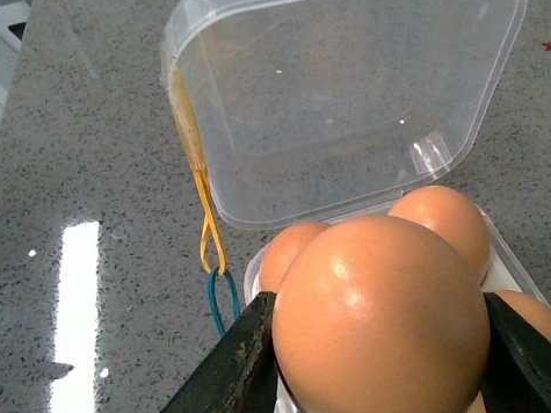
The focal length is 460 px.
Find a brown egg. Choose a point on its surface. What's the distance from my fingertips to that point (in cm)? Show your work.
Where the fingertips would meet: at (365, 308), depth: about 10.0 cm
Brown egg: at (381, 316), depth: about 7.4 cm
Forward = object depth - fingertip depth = 7.4 - 10.0 = -2.6 cm
Right of the fingertips: about 0.0 cm
Down from the fingertips: about -0.5 cm
Total distance = sqrt(forward^2 + right^2 + down^2) = sqrt((-2.6)^2 + 0.0^2 + (-0.5)^2) = 2.6 cm
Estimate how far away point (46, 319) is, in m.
0.22
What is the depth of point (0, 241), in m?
0.25
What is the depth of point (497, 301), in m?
0.10
